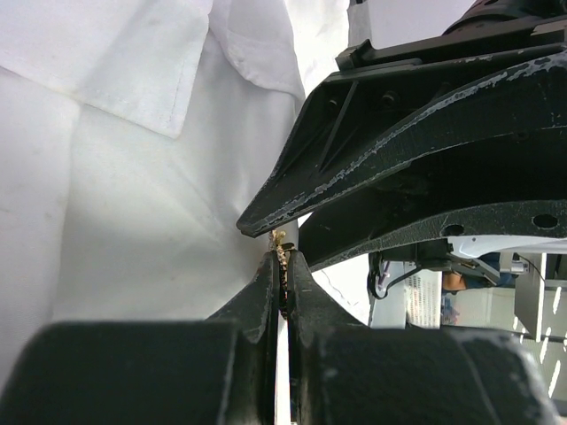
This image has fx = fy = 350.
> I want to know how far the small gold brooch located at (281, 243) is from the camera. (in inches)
6.2
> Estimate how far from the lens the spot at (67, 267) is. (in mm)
114
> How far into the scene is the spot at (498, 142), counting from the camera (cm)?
12.8
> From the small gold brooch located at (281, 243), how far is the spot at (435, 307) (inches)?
41.8
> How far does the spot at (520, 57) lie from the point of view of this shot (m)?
0.103
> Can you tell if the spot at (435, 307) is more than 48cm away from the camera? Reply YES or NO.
YES
